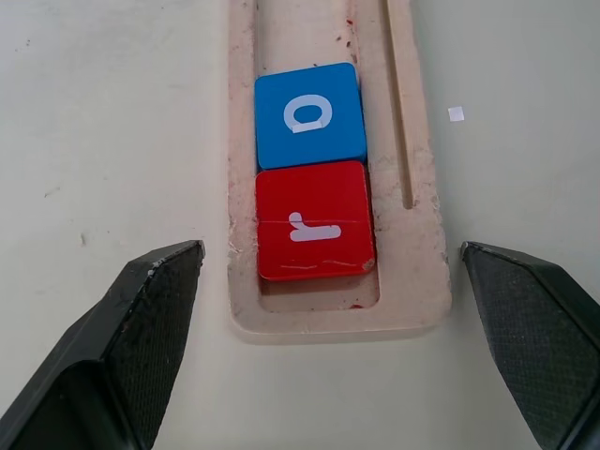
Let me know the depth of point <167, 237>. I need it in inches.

4.6 in.

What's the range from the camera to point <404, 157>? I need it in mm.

107 mm.

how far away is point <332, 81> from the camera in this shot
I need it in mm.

110 mm.

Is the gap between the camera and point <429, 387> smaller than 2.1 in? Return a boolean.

False

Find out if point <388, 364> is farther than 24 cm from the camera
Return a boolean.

False

